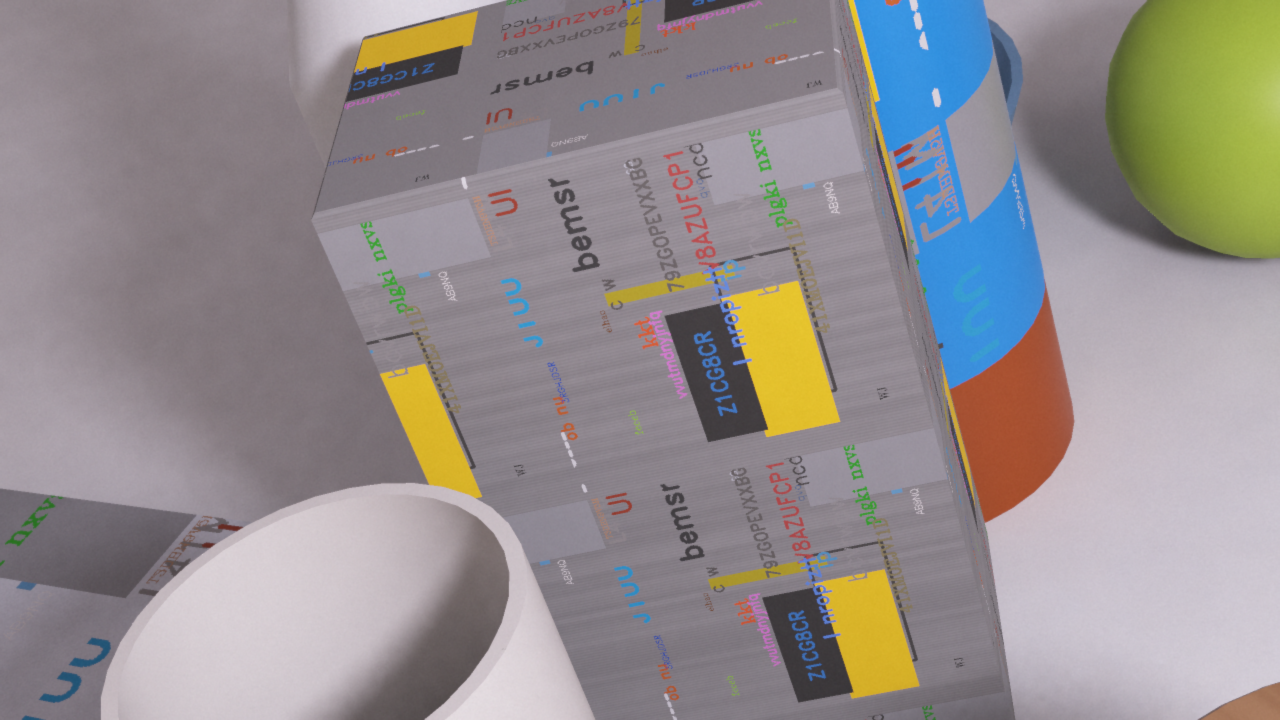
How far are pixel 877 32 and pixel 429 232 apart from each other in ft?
0.357

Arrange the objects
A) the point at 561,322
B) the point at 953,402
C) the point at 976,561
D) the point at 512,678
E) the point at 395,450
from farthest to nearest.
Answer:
1. the point at 395,450
2. the point at 953,402
3. the point at 976,561
4. the point at 561,322
5. the point at 512,678

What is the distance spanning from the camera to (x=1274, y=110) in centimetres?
50.5

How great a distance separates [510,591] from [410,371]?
0.058 m

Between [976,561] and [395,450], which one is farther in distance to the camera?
[395,450]

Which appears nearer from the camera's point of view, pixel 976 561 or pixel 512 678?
pixel 512 678

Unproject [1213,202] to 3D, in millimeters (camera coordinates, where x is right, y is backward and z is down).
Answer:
(136, -521, -37)

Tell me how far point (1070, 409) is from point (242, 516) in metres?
0.224

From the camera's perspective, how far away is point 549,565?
42.2 centimetres

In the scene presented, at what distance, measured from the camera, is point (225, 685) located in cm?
39.4

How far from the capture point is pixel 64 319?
0.710 meters

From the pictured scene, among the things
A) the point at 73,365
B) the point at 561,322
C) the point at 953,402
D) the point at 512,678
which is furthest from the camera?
the point at 73,365

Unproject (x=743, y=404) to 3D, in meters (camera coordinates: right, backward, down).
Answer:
(0.019, -0.397, 0.008)

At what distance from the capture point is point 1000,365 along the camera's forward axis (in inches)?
19.15

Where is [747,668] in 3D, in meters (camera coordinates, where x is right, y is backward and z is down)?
(0.021, -0.436, 0.061)

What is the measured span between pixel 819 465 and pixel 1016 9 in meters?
0.327

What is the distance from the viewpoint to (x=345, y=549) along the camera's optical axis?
15.55 inches

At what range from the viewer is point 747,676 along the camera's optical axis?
0.438 meters

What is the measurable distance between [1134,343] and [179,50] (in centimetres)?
45.3

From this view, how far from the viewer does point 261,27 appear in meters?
0.853

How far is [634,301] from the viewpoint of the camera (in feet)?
1.263

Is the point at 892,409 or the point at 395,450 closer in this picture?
the point at 892,409

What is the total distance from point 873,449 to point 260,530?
11.2 cm
